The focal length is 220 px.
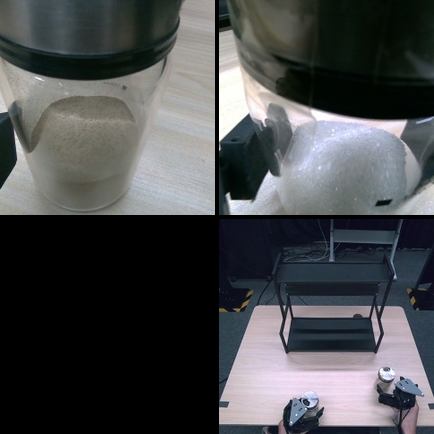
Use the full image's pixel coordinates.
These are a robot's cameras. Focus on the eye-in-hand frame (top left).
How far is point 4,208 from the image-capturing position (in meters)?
0.118

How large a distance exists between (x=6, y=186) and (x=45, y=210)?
0.091ft

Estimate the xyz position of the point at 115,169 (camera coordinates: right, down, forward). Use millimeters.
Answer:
(3, 26, 93)

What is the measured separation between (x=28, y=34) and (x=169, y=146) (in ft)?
0.423

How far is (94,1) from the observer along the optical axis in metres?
0.043

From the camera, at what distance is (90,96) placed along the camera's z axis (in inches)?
2.45

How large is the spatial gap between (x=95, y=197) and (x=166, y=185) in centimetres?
5.1

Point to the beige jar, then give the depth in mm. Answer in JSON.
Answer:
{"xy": [82, 151], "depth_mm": 78}

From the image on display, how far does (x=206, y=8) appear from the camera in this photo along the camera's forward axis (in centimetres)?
31.1

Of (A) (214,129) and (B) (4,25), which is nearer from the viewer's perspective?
(B) (4,25)

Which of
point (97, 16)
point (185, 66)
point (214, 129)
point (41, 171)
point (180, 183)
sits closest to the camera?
point (97, 16)

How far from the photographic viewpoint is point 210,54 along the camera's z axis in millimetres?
234

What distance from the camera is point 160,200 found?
128mm

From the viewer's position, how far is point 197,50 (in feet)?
0.778

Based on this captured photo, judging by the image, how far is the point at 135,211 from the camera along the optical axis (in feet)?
0.404

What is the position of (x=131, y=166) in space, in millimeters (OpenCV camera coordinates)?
(12, 29, 107)

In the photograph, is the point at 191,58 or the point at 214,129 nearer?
the point at 214,129

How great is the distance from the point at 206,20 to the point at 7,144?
0.963ft
